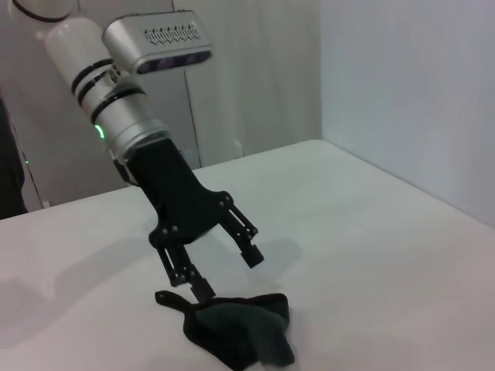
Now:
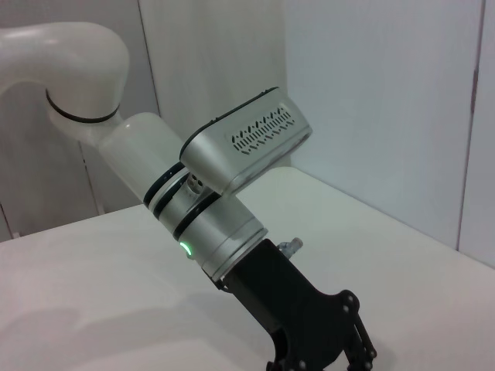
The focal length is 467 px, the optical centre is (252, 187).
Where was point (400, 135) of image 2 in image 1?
[443, 108]
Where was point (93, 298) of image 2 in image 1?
[119, 272]
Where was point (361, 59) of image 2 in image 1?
[403, 24]
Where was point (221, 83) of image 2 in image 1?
[250, 52]
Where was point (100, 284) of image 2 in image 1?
[126, 258]
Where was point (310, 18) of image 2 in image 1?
out of view
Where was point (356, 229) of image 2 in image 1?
[392, 208]
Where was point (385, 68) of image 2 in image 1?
[430, 34]
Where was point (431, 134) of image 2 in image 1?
[478, 107]
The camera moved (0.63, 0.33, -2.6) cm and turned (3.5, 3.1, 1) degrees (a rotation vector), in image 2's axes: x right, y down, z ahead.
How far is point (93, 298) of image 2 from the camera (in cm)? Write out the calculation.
Match in image 1: (119, 272)
Lens distortion: small
Without the rotation = (119, 272) rotated by (-3.5, -3.1, -1) degrees = (91, 306)
Parallax in y = 306 - 298 = 8 px, too small to triangulate
Estimated depth ≈ 55.2 cm
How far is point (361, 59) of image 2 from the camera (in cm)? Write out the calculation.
Match in image 1: (403, 24)
Lens distortion: small
Without the rotation = (403, 24) rotated by (-3.5, -3.1, -1) degrees = (370, 55)
Parallax in x = 370 - 361 = 9 px, too small to triangulate
Estimated depth ≈ 65.8 cm
